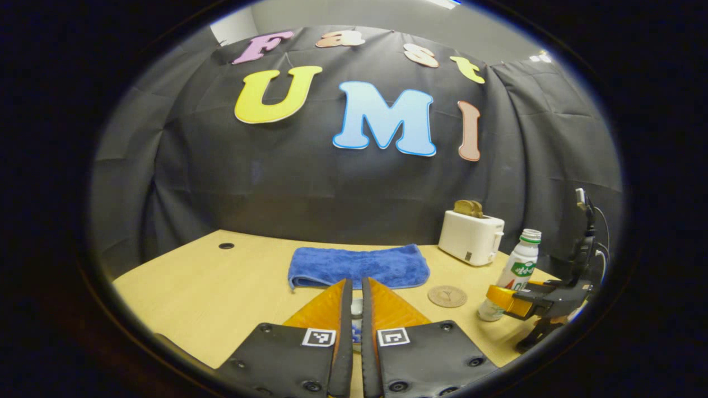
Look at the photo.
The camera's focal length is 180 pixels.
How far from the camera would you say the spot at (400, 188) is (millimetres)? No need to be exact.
about 672 mm
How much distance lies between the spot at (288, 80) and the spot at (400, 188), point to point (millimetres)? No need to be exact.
about 708 mm
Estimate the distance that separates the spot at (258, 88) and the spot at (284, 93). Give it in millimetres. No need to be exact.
about 142 mm
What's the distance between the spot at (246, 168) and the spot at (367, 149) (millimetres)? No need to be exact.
about 474 mm
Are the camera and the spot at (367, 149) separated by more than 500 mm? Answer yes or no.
yes
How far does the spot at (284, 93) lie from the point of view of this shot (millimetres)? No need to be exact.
about 581 mm
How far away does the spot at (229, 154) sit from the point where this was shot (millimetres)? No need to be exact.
about 585 mm
